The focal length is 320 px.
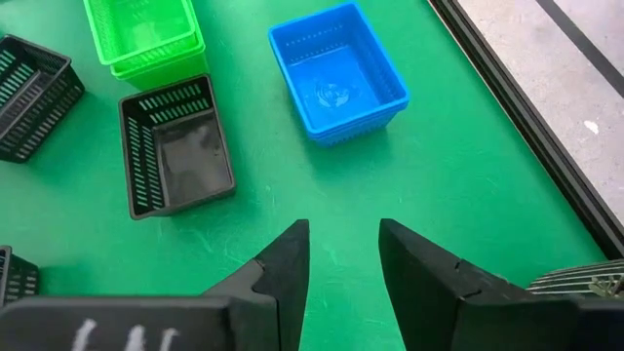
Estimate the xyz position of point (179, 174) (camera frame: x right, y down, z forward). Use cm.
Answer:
(-16.4, -0.5, 38.7)

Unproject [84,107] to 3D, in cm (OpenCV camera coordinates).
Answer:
(-31.9, -9.8, 43.6)

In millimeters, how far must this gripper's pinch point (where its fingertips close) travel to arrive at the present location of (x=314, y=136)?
220

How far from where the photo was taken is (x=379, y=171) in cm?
37.3

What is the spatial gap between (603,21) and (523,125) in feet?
5.533

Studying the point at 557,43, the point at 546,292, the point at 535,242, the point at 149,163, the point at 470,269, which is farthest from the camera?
the point at 557,43

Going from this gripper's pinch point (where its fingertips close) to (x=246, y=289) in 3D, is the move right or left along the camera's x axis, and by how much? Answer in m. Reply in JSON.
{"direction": "left", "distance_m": 0.023}

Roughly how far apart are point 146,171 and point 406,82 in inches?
13.42

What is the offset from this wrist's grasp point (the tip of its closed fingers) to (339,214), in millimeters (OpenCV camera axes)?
(20, 22, 248)

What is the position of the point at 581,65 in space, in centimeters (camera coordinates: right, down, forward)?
(119.3, -49.9, 138.9)

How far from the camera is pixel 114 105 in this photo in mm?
433

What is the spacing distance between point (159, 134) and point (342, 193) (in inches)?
9.85

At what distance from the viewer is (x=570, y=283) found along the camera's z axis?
256 millimetres

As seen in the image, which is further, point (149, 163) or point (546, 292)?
point (149, 163)

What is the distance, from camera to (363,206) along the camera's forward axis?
1.177 ft

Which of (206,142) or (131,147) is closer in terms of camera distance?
(131,147)

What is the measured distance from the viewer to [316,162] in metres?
0.383

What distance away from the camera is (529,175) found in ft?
1.178

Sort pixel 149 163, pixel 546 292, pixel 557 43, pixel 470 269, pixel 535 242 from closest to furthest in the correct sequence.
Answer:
pixel 470 269
pixel 546 292
pixel 535 242
pixel 149 163
pixel 557 43

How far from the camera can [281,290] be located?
6.1 centimetres

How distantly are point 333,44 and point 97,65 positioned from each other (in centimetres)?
35.0

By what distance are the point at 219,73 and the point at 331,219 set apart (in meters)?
0.261

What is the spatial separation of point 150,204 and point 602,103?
173.5 centimetres

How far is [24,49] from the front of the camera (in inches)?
16.68

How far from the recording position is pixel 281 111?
1.352 ft

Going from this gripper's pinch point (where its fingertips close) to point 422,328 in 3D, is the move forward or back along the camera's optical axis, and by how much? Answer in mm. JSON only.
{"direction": "back", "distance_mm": 36}

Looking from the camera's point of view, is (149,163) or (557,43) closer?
(149,163)
